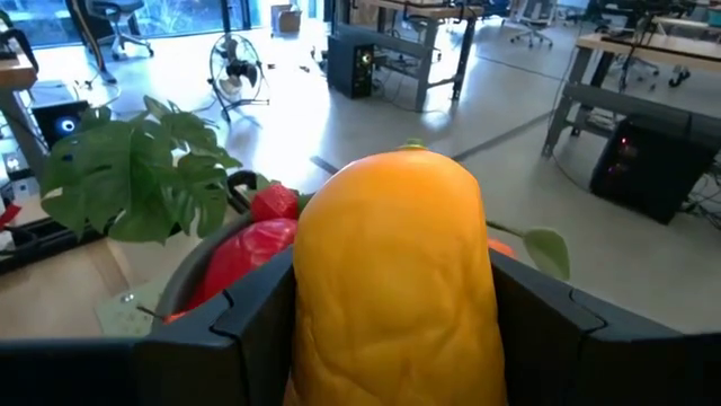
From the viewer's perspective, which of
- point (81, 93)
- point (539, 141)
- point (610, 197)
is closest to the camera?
point (81, 93)

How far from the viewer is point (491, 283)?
8.3cm

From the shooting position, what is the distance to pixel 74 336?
42.0cm

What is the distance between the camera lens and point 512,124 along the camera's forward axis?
129.44 inches

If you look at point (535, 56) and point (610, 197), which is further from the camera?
point (535, 56)

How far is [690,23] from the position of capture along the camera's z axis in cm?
212.9

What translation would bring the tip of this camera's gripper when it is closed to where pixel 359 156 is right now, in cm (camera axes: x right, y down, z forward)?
(0.2, -34.3, 254.0)

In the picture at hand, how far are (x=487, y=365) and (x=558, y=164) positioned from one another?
9.984ft

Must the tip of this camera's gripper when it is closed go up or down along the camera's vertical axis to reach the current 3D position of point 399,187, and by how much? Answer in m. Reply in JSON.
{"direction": "up", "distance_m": 0.021}

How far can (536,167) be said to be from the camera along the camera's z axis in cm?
267.6

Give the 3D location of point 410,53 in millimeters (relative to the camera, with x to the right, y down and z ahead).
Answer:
(505, -1422, 3527)

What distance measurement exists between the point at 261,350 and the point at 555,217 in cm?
241.9

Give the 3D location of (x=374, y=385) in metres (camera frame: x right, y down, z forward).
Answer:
(0.003, 0.036, 0.072)

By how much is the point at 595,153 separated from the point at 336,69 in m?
2.438

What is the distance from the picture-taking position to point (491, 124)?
3.267 m

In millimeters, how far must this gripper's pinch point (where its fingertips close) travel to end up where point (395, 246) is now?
36

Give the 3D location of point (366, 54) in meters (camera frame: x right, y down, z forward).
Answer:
(0.082, -1.414, 3.537)

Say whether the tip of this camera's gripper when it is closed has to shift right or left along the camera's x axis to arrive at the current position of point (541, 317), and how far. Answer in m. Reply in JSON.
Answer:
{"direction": "right", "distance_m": 0.024}

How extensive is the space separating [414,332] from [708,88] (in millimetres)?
5294

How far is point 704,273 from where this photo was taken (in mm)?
1837

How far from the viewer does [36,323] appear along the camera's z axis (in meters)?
0.422

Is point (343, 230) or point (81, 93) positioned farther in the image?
point (81, 93)

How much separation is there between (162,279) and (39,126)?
6.811 feet

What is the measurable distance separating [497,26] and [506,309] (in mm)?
6955

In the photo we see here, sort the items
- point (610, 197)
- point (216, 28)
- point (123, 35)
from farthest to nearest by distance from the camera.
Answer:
point (216, 28)
point (123, 35)
point (610, 197)

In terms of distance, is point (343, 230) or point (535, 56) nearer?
point (343, 230)

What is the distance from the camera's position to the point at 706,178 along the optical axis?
228.8 centimetres
